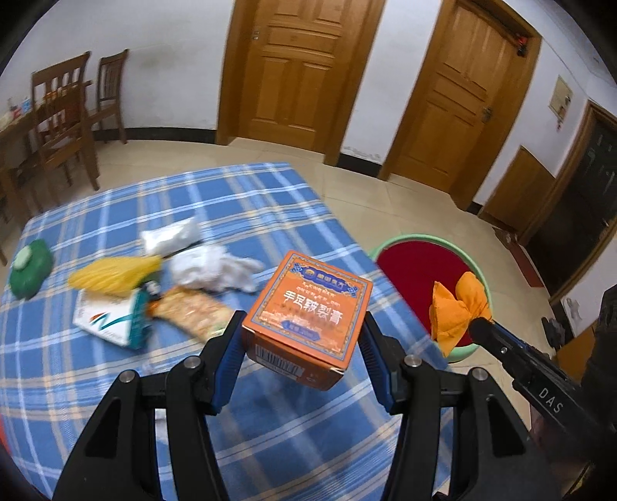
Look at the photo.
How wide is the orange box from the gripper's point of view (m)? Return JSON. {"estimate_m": 0.043}
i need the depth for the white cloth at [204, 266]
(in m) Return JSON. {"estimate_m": 0.198}
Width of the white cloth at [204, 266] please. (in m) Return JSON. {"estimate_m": 0.043}
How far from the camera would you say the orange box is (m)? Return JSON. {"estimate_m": 0.088}
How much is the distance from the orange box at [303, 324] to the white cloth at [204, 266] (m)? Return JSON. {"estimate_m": 0.143}
